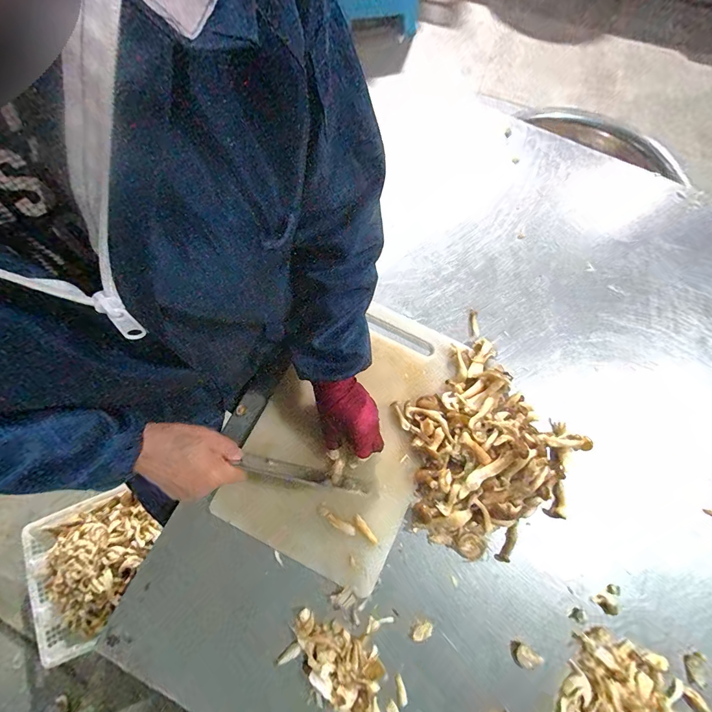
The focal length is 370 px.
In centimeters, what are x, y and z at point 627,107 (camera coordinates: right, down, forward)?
(135.2, -123.9, 181.9)

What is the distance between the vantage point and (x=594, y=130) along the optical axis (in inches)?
44.45

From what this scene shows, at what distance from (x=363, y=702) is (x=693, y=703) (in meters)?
0.412

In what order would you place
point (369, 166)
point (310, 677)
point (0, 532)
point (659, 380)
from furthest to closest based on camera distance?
1. point (0, 532)
2. point (659, 380)
3. point (310, 677)
4. point (369, 166)

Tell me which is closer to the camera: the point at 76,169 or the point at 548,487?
the point at 76,169

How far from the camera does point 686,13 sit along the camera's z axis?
173.6 cm

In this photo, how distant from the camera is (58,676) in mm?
989

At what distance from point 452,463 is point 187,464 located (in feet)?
1.139

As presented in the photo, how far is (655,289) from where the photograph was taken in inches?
25.34

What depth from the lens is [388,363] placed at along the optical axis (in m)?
0.570

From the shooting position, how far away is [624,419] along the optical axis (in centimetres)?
56.2

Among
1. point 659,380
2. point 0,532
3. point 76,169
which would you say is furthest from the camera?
point 0,532

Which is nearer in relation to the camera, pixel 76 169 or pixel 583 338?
pixel 76 169

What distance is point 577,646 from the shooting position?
1.546 ft

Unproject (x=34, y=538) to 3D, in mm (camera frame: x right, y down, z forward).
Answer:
(-849, 481, 963)

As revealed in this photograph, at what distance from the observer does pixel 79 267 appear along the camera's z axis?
180mm

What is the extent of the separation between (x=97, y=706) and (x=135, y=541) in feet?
1.509

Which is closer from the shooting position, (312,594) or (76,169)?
(76,169)

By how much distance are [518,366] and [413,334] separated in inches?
7.03

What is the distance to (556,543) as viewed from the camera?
20.07 inches

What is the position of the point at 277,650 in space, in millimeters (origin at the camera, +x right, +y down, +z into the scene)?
(-99, 373, 462)

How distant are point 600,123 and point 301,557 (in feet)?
4.628

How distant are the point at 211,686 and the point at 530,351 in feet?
2.114
